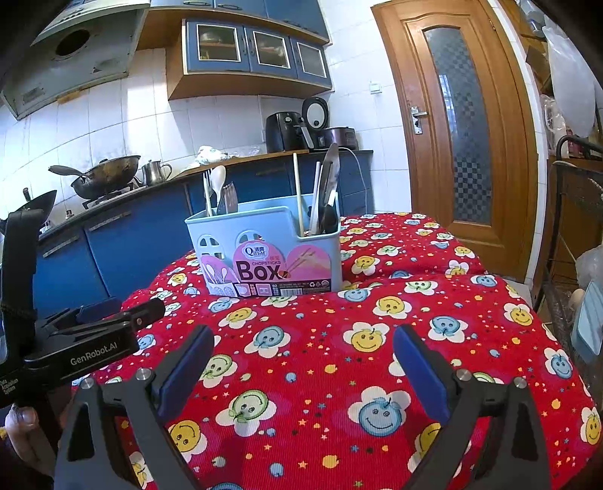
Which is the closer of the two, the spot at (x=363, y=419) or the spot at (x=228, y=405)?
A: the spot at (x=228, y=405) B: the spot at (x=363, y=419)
B
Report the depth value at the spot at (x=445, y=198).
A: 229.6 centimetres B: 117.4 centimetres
B
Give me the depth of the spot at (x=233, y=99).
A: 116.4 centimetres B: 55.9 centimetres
A
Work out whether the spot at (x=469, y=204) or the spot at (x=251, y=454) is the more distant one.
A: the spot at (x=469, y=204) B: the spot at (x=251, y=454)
A
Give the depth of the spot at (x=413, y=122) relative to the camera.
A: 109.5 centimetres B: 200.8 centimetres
A
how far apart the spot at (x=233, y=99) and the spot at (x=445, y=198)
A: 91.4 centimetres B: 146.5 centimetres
B
